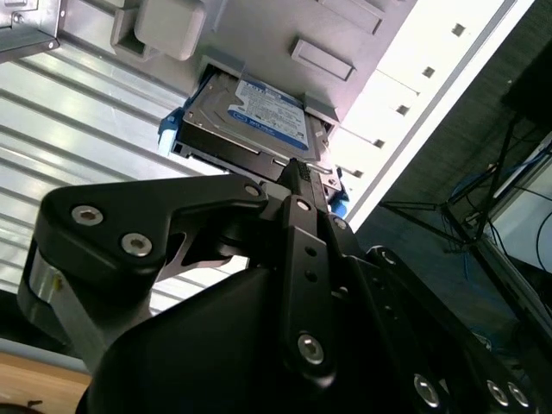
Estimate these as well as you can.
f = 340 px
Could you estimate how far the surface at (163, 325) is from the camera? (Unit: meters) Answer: I'd estimate 0.065 meters.
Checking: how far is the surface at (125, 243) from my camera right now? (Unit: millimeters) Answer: It's about 75 millimeters away.
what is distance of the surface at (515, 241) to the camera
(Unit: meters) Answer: It's about 1.291 meters away.
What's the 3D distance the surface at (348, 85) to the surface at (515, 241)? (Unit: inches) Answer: About 52.0 inches, straight-line.
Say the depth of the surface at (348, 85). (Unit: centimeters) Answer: It's 31.4 centimeters away.
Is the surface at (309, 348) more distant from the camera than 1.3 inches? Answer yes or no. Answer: yes
